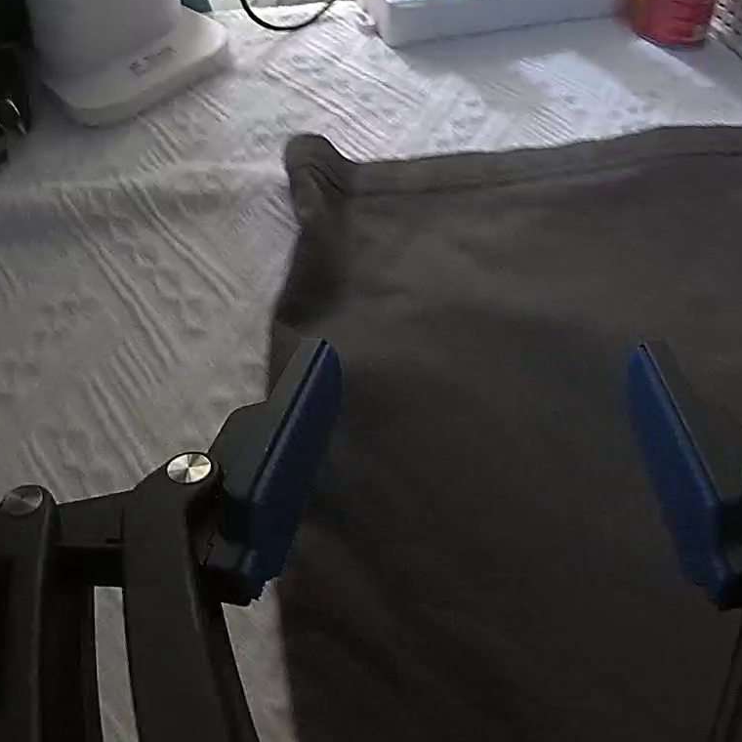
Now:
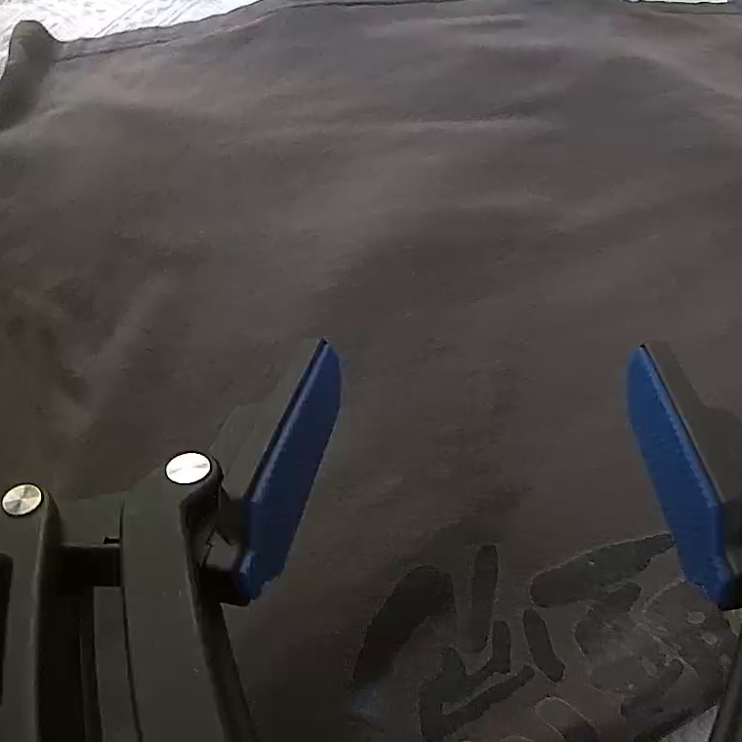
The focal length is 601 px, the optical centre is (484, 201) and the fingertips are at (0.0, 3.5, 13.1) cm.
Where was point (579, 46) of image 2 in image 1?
out of view
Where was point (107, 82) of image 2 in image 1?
[452, 253]
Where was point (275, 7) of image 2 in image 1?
[647, 152]
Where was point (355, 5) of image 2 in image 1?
[735, 157]
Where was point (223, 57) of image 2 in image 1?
[601, 224]
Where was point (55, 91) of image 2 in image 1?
[371, 256]
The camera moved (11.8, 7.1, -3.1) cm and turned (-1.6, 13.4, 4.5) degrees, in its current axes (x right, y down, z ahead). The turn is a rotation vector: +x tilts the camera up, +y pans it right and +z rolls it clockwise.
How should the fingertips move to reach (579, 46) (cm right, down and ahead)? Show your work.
Match in image 1: out of view, so can't triangulate
Depth by eye ≈ 30.5 cm
Right of the camera ≈ 5.0 cm
Down from the camera ≈ -8.1 cm
Offset = (right, down, depth) - fingertips = (5.0, -8.1, 30.5) - (0.0, 3.5, 13.1) = (5.0, -11.6, 17.4) cm
If I closed now, would that point be between the fingertips? no
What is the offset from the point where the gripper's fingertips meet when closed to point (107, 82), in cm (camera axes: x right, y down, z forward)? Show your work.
Match in image 1: (452, 253)
Lens distortion: too large to triangulate
Depth by eye ≈ 23.4 cm
Right of the camera ≈ -17.4 cm
Down from the camera ≈ -5.5 cm
Offset = (right, down, depth) - fingertips = (-17.4, -5.5, 23.4) - (0.0, 3.5, 13.1) = (-17.4, -9.0, 10.3) cm
If I closed now, would that point be between the fingertips? no
